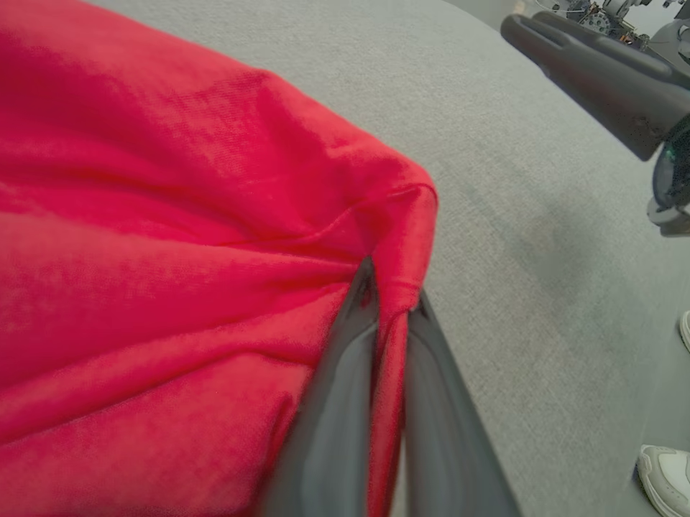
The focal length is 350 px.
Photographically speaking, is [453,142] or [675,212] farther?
[453,142]

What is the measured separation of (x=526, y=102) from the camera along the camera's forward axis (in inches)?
12.93

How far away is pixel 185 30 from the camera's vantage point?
21.5 centimetres

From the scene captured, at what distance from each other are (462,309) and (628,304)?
0.478 feet

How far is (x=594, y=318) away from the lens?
197 mm

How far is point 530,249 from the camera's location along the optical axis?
0.661 ft

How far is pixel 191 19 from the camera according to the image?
22.9 cm

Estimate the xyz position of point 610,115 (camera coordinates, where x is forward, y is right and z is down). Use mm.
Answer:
(110, 91, -50)

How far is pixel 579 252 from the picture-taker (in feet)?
0.728

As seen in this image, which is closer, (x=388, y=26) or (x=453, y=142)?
(x=453, y=142)

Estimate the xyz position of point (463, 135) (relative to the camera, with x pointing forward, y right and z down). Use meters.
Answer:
(0.245, 0.086, -0.089)

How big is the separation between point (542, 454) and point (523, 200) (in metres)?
0.152

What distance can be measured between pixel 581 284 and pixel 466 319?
0.344 ft

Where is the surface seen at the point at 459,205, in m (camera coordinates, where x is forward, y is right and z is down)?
(0.196, 0.066, -0.031)

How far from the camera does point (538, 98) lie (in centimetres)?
35.2

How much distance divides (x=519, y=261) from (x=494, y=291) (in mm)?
33

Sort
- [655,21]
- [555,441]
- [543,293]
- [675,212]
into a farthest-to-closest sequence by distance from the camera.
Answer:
[655,21], [543,293], [555,441], [675,212]

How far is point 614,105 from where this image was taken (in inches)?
4.25

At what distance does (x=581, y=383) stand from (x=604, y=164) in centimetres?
24.6

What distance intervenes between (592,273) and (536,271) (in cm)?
5.8

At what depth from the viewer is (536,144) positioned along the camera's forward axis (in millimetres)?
281

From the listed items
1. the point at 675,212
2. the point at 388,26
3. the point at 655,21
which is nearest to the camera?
the point at 675,212

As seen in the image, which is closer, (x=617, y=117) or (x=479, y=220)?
(x=617, y=117)
